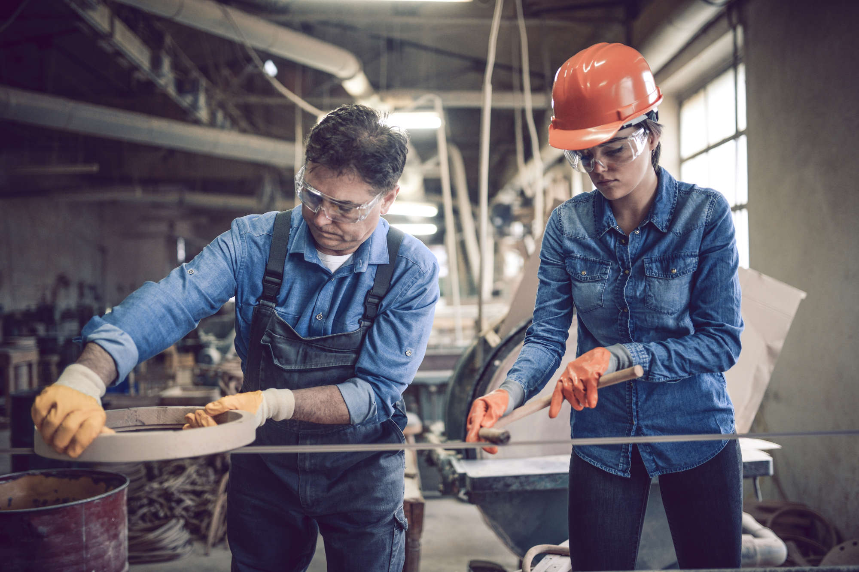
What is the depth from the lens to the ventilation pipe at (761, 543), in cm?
252.7
